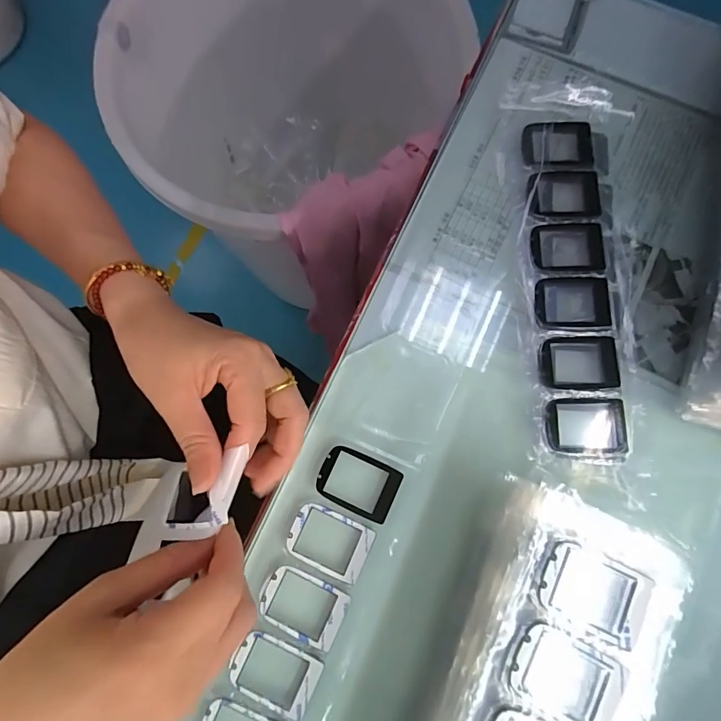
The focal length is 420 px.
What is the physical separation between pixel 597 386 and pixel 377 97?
76.7cm

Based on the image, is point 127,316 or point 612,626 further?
point 127,316

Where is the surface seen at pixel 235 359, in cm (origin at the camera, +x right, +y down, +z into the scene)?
(-6.7, 0.0, 22.4)

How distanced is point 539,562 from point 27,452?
0.291m

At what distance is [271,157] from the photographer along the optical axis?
3.047 feet

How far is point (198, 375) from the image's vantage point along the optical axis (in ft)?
0.739

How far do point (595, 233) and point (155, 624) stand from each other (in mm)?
350

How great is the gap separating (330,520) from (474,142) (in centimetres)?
29.6

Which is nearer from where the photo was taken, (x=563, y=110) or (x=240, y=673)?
(x=240, y=673)

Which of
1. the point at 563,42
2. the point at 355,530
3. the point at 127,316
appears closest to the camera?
the point at 127,316

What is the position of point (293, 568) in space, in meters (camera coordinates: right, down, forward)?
(-0.042, 0.131, 0.264)

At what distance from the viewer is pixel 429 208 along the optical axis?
0.311m

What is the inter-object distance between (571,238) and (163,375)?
0.287 m

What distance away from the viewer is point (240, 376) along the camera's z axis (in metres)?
0.223

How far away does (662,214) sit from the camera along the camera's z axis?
31.8 centimetres

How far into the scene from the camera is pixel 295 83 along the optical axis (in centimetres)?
84.3

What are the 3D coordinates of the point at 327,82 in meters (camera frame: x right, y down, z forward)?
(-0.065, -0.547, 0.822)

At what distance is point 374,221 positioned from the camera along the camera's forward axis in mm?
519

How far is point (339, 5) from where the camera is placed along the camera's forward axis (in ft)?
2.212

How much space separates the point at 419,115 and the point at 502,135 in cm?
59.6

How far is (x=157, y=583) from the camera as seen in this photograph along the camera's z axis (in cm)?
20.2

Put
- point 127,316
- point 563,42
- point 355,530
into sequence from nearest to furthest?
point 127,316, point 355,530, point 563,42

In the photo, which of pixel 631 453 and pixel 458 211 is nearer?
pixel 631 453
